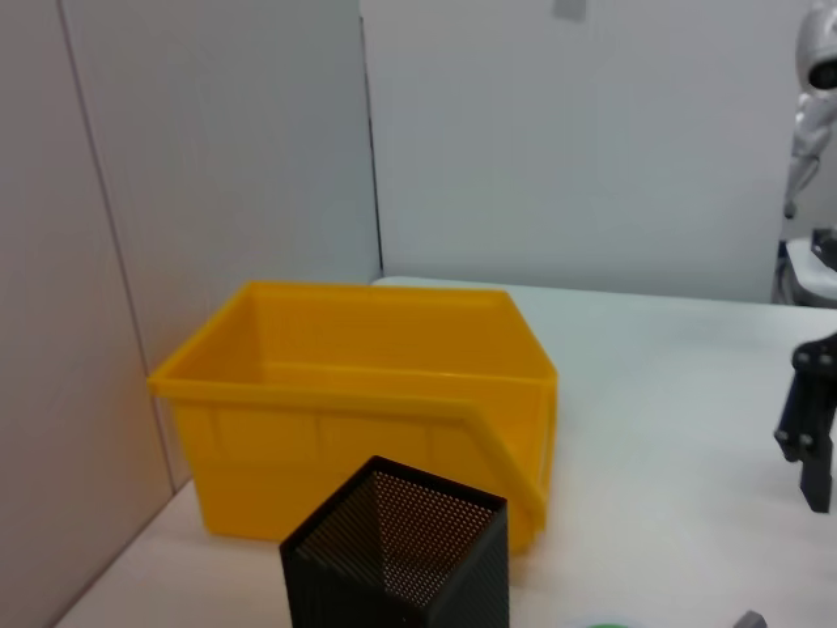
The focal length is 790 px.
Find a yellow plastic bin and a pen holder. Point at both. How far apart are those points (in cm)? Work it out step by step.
Yellow plastic bin: at (475, 424), depth ≈ 40.3 cm
Pen holder: at (406, 550), depth ≈ 38.3 cm
Difference across the image ≈ 6.7 cm
Depth difference = 40.3 − 38.3 = 2.0 cm
Total distance = √(difference across the image² + depth difference²) = √(6.7² + 2.0²) = 7.0 cm
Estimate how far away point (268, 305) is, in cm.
54.7
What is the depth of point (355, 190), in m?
0.787
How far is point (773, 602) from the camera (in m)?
0.427
